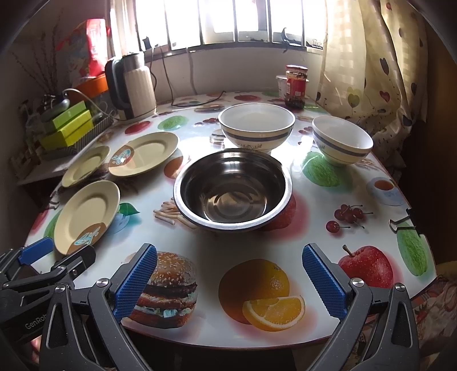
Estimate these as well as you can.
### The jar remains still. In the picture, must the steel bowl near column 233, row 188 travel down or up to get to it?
up

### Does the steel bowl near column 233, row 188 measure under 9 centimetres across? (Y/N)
N

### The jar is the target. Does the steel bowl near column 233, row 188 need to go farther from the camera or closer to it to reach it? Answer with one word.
farther

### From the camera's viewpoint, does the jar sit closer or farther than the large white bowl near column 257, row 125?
farther

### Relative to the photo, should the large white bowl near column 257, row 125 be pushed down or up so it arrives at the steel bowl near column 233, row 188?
down

